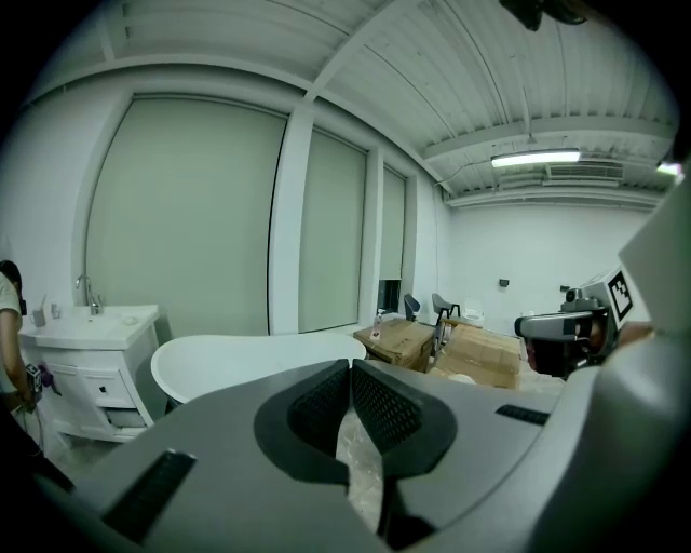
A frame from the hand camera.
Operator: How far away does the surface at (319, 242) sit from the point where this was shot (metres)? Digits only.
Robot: 1.6
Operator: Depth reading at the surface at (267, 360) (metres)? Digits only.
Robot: 1.1
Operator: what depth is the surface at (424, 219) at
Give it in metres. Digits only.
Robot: 2.4
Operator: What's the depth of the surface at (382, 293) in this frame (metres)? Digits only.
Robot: 2.5
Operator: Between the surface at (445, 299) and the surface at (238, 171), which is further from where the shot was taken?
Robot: surface at (445, 299)
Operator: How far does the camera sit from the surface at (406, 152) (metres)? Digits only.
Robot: 1.9
